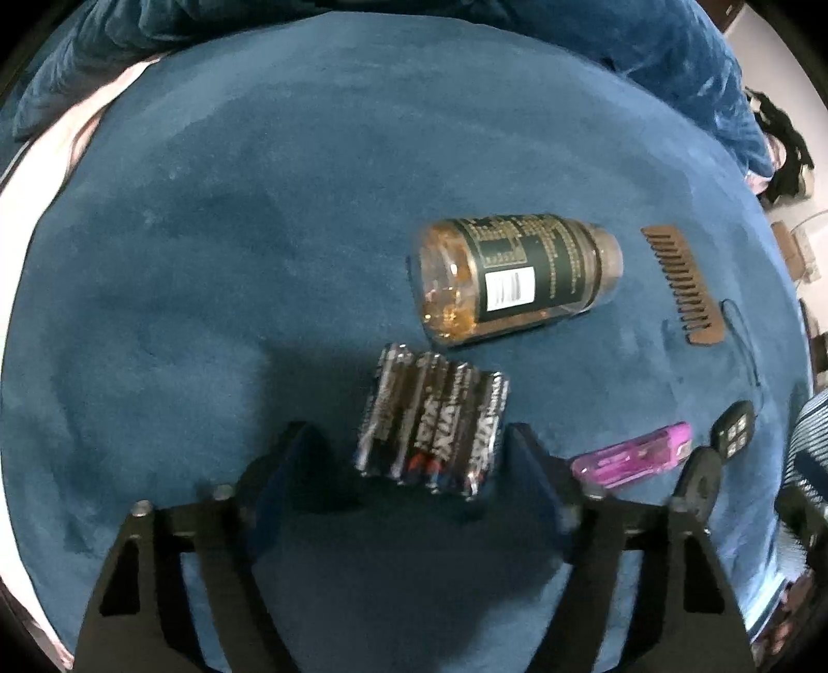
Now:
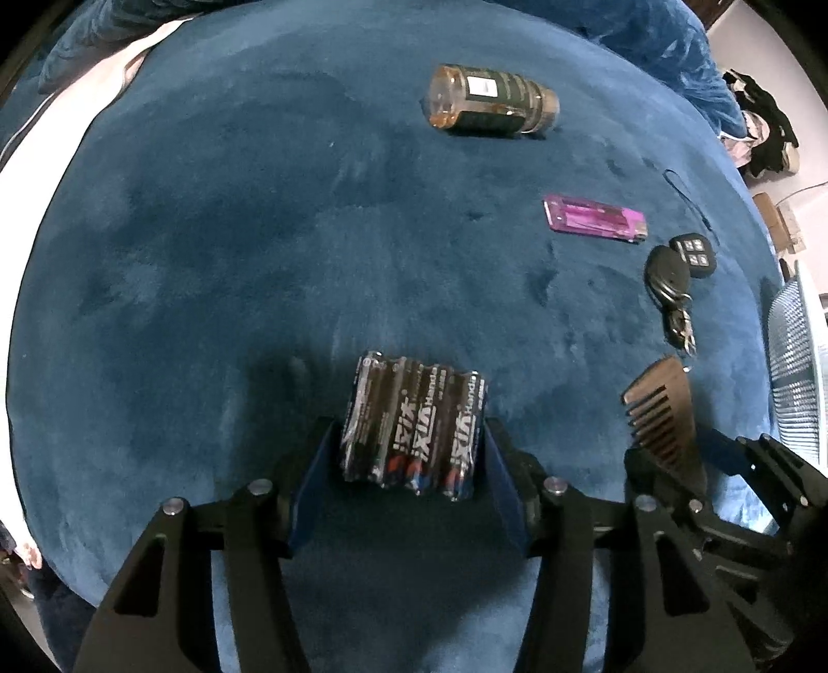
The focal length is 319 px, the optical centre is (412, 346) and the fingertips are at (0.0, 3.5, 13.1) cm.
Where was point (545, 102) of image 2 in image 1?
[605, 261]
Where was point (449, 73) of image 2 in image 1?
[446, 250]
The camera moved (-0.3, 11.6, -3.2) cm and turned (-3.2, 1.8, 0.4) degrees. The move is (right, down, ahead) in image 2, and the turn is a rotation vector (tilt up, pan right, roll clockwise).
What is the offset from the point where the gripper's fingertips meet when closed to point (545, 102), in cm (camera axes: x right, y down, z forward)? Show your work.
In image 1: (605, 261)
Lens distortion: too large to triangulate
Depth by eye ≈ 14.9 cm
Right of the camera ≈ 8.7 cm
Down from the camera ≈ -15.9 cm
Offset = (right, down, depth) - fingertips = (8.7, -15.9, 14.9) - (0.0, 3.5, 13.1) = (8.7, -19.4, 1.8) cm
Between the fingers? no
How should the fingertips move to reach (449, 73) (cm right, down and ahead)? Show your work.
In image 1: (446, 250)
Lens distortion: too large to triangulate
Depth by eye ≈ 13.1 cm
Right of the camera ≈ 2.1 cm
Down from the camera ≈ -15.5 cm
Offset = (right, down, depth) - fingertips = (2.1, -15.5, 13.1) - (0.0, 3.5, 13.1) = (2.1, -19.0, 0.0) cm
Between the fingers? no
